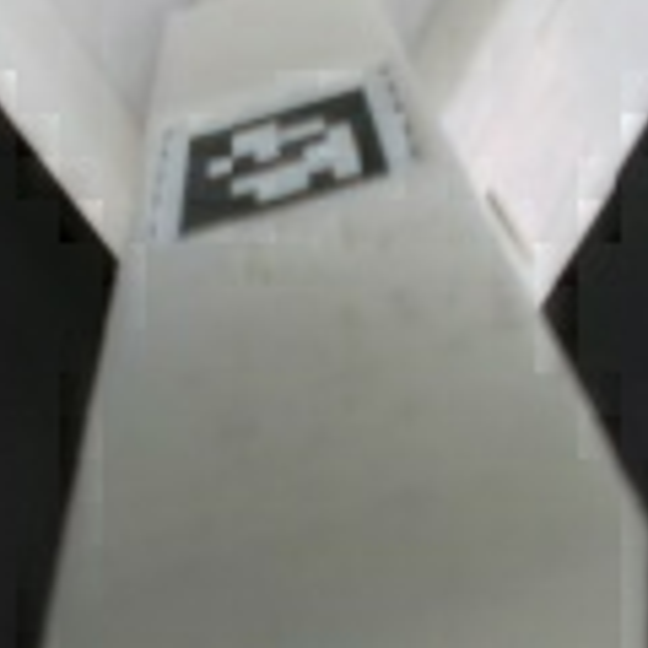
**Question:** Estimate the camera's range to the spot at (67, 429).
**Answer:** approx. 0.177 m

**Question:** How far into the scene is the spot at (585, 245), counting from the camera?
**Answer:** approx. 0.183 m

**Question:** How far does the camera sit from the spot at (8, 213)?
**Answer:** approx. 0.166 m

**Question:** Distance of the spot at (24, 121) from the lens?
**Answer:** approx. 0.135 m

